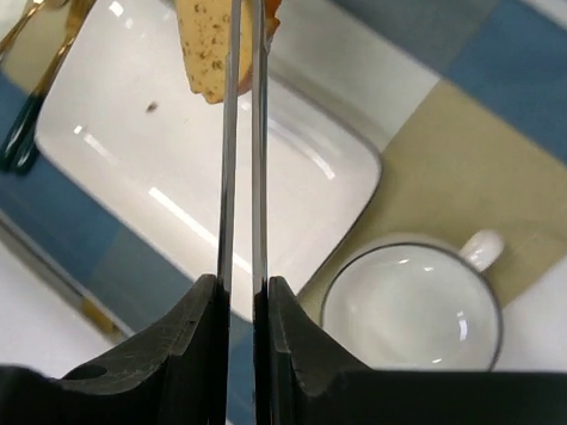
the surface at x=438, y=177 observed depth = 317 mm.
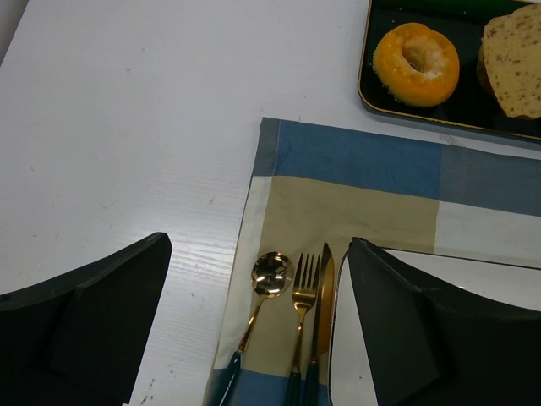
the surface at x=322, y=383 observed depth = 309 mm.
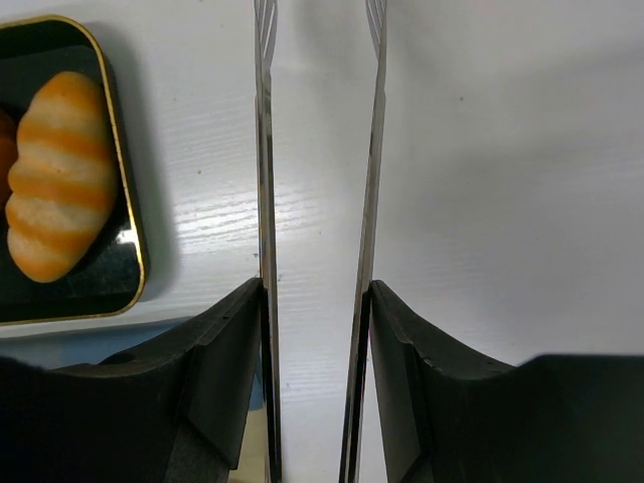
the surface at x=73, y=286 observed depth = 271 mm.
